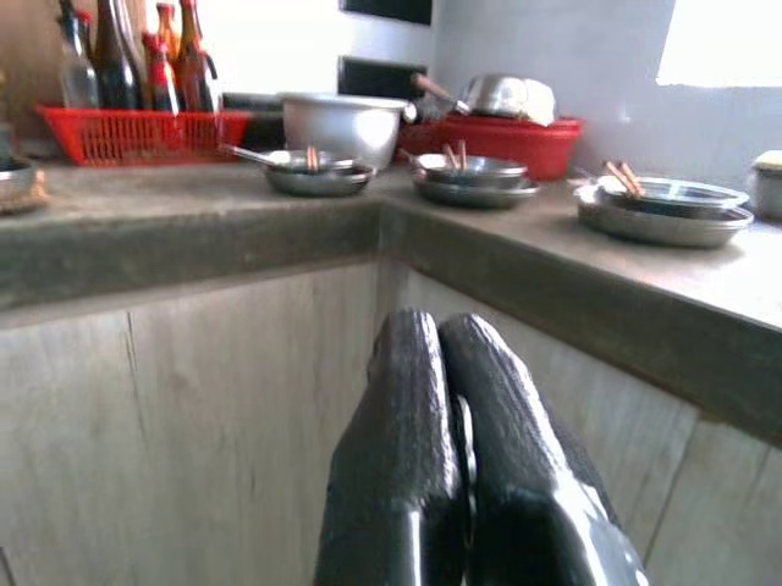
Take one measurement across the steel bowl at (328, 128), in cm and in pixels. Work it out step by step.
Physical size ≈ 19.7 cm
Endpoints: (283, 124), (396, 134)
Apparent size = √((396 − 283)² + (134 − 124)²) = 113 px
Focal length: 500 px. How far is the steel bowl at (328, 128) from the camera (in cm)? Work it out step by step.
Distance from the camera = focal length × physical size / apparent size = 500 × 19.7 / 113 = 87.2 cm
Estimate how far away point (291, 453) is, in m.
0.720
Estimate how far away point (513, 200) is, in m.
0.655
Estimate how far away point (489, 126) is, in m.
0.858
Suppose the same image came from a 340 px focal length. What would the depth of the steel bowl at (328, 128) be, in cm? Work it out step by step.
Distance from the camera = focal length × physical size / apparent size = 340 × 19.7 / 113 = 59.3 cm
